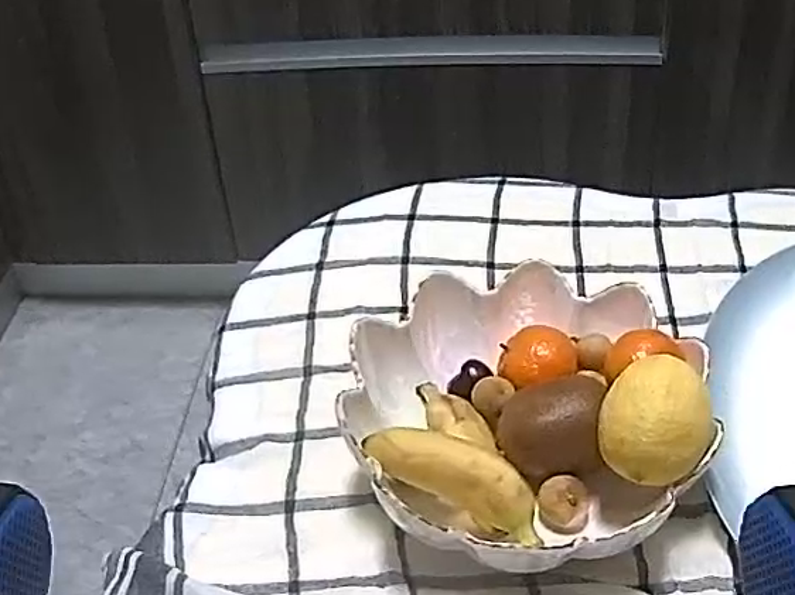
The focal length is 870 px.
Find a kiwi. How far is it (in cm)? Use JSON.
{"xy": [549, 427], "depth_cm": 41.9}
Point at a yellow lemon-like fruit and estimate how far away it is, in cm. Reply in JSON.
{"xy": [659, 402], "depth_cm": 37.8}
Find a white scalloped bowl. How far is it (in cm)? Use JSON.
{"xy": [456, 325], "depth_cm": 50.5}
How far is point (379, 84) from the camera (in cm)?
109.1
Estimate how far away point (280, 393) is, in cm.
51.8
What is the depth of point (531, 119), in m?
1.10
